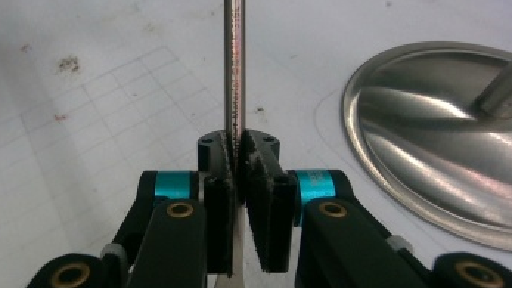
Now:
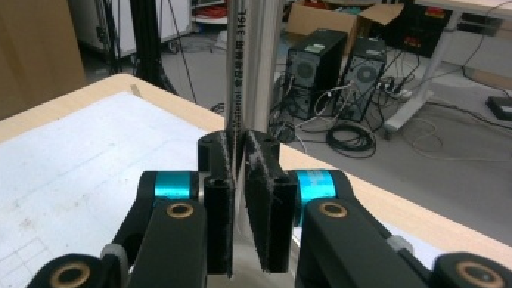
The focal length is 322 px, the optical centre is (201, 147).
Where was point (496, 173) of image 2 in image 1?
out of view
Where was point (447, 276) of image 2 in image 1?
on the gripper
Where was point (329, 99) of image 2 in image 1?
out of view
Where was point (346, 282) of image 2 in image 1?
on the gripper
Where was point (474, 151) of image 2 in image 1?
out of view
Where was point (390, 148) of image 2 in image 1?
out of view
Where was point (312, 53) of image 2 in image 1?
out of view
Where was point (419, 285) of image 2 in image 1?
on the gripper
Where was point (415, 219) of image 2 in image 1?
out of view
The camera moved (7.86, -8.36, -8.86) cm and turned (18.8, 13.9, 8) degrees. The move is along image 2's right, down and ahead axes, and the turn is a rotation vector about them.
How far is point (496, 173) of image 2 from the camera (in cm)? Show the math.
Match in image 1: out of view, so can't triangulate
Depth ≈ 135.1 cm
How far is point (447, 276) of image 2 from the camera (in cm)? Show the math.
Match in image 1: it moves with the camera, so can't triangulate
Depth ≈ 5.2 cm
